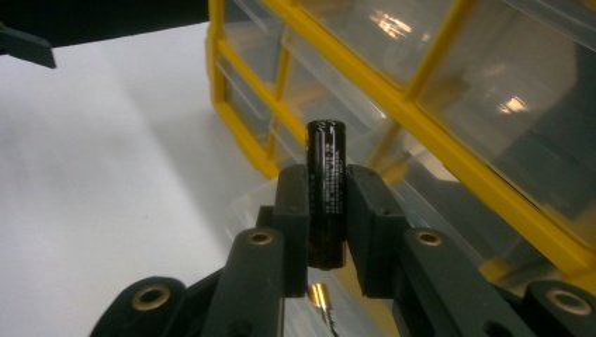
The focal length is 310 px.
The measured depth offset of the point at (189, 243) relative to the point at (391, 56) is 13.7 centimetres.
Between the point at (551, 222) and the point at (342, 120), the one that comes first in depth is the point at (551, 222).
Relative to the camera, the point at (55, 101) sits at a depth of 40.7 centimetres.
